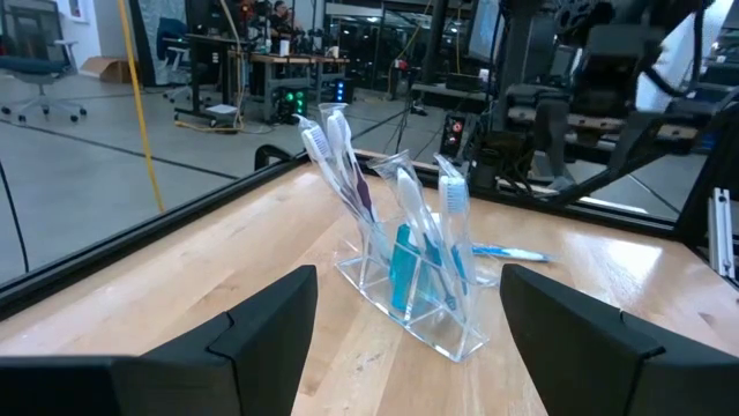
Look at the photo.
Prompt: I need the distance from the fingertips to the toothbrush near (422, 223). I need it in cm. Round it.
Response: 22 cm, roughly.

